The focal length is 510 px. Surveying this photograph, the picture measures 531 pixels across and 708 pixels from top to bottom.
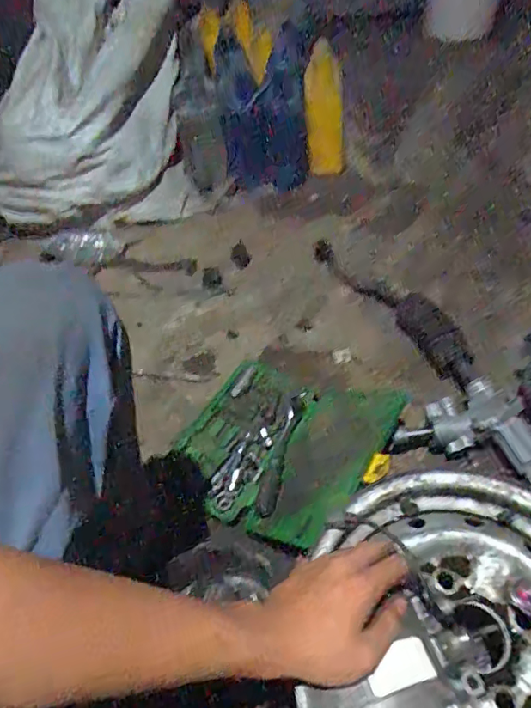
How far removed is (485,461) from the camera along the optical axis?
0.75 metres

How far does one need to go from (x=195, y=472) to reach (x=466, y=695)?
45.4cm

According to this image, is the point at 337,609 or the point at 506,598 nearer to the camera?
the point at 337,609

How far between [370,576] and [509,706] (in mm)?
222

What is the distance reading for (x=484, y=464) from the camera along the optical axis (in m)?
0.75

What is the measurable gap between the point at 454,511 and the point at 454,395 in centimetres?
21.4

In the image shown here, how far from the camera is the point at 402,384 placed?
0.79 meters

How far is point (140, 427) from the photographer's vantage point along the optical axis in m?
0.84

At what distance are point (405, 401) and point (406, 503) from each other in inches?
8.31

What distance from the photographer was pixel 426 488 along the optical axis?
60.8 centimetres

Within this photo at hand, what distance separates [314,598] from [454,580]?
0.24 m

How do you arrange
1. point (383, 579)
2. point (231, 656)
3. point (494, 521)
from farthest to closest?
point (494, 521), point (383, 579), point (231, 656)

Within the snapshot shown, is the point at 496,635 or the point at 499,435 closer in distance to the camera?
the point at 496,635

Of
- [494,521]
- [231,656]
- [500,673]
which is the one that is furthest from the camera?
[494,521]

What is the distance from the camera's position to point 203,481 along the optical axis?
753mm

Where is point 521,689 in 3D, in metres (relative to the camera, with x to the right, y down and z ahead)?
(0.243, 0.318, 0.485)

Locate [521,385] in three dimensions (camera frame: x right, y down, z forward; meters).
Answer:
(0.373, 0.046, 0.744)

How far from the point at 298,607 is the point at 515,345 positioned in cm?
54.0

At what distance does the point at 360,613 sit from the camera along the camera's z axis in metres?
0.39

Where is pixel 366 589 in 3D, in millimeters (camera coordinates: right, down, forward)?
(79, 185, 400)

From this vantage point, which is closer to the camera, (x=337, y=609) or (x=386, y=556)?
(x=337, y=609)

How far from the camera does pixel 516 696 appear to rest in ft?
1.58

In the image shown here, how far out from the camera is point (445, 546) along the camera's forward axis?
56.7 cm
